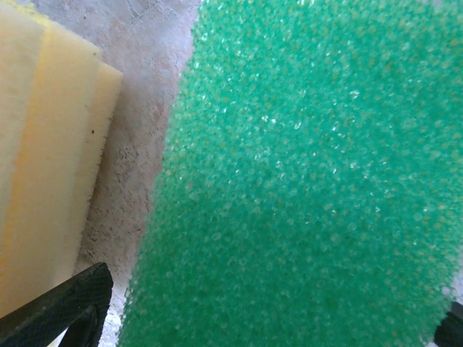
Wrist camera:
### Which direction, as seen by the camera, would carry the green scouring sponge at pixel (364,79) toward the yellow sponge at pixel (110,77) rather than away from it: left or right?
left

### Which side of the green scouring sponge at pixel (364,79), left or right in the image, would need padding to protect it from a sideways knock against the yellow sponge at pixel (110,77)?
left

